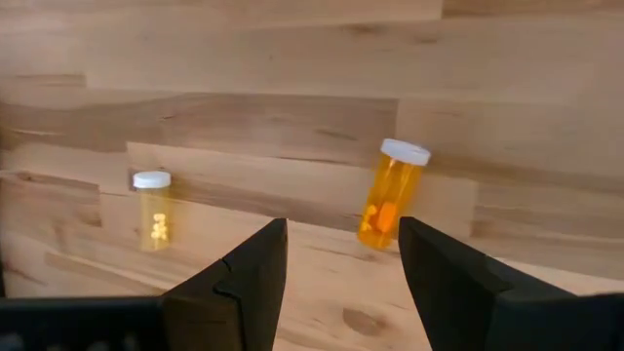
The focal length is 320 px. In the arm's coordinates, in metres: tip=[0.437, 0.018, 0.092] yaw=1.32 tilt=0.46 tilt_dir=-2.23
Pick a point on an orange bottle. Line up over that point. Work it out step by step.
Orange bottle: at (391, 195)
Going straight down, the gripper lands at: (395, 184)
Error right in the picture: about -0.001 m
Error up in the picture: about -0.007 m
Picture right, in the arm's axes = (cos(yaw), sin(yaw)) = (cos(1.32), sin(1.32)) = (0.248, 0.969)
Picture up, in the arm's axes = (-sin(yaw), cos(yaw)) = (-0.969, 0.248)
Move = error right * picture right + error up * picture up = -0.001 * (0.248, 0.969) + (-0.007) * (-0.969, 0.248) = (0.007, -0.003) m
Target = tip + move = (0.437, 0.018) + (0.007, -0.003) = (0.444, 0.015) m
Distance to move = sqrt(0.007^2 + (-0.003)^2) = 0.008 m
Lined up before the move (within 0.02 m)? 0.008 < 0.02, so yes
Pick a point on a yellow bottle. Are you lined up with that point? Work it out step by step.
Yellow bottle: at (151, 207)
Going straight down, the gripper lands at: (395, 184)
Error right in the picture: about -0.198 m
Error up in the picture: about -0.036 m
Picture right, in the arm's axes = (cos(yaw), sin(yaw)) = (cos(1.32), sin(1.32)) = (0.248, 0.969)
Picture up, in the arm's axes = (-sin(yaw), cos(yaw)) = (-0.969, 0.248)
Move = error right * picture right + error up * picture up = -0.198 * (0.248, 0.969) + (-0.036) * (-0.969, 0.248) = (-0.014, -0.201) m
Target = tip + move = (0.437, 0.018) + (-0.014, -0.201) = (0.423, -0.183) m
Distance to move = sqrt((-0.014)^2 + (-0.201)^2) = 0.201 m
Lined up (within 0.02 m)? 0.201 >= 0.02, so no
